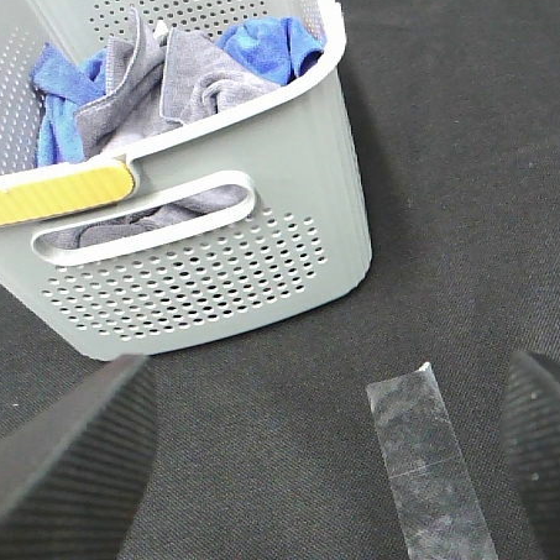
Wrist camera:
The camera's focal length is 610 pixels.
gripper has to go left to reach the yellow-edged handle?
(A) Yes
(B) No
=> (A)
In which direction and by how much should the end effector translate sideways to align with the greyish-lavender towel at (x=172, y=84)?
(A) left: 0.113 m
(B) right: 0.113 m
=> (A)
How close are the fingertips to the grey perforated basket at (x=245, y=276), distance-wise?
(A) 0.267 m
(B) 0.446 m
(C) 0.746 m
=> (A)
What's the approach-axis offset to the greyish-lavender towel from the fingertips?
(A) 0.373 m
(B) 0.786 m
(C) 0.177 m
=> (A)
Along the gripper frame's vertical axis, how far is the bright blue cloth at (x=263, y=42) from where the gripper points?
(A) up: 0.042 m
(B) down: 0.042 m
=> (A)
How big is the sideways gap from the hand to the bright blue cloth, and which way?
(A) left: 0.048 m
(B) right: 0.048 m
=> (A)
